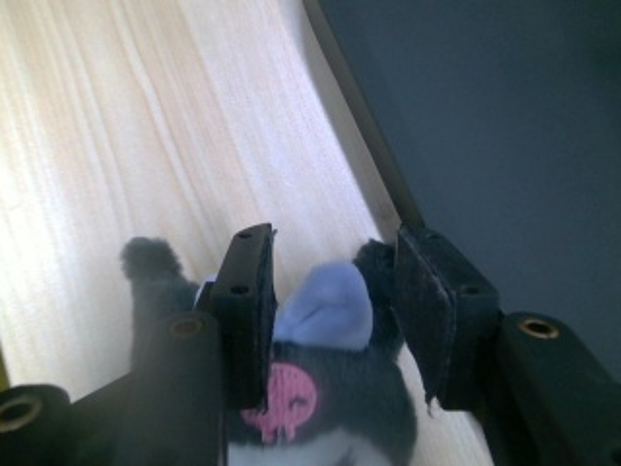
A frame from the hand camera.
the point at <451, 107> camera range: 160mm
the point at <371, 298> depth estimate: 146mm
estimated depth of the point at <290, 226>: 157mm
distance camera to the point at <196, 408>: 51mm
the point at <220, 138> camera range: 162mm
